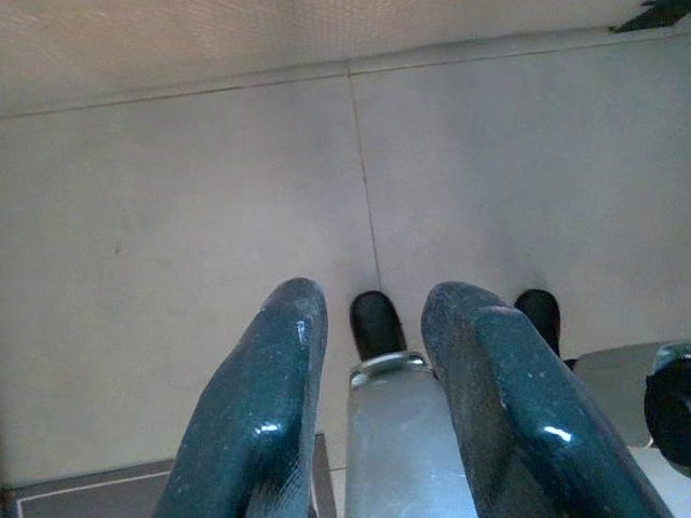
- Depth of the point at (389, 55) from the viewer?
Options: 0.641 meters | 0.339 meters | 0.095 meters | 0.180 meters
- 0.641 meters
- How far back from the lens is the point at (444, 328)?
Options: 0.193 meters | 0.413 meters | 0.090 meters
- 0.090 meters
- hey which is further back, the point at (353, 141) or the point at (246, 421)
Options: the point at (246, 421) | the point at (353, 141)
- the point at (353, 141)
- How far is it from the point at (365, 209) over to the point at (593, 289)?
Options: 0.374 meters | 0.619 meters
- 0.374 meters
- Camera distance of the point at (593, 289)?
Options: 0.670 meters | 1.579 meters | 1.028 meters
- 0.670 meters
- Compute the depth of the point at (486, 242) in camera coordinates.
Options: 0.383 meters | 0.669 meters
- 0.669 meters
